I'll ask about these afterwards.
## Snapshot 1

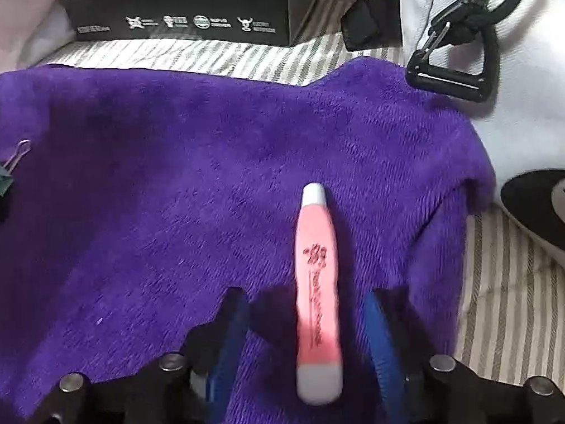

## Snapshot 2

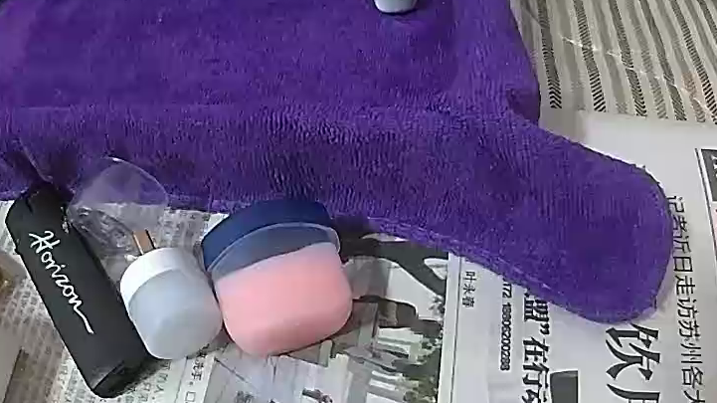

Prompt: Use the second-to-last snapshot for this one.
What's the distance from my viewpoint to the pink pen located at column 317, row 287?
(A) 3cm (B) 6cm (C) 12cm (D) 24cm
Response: C

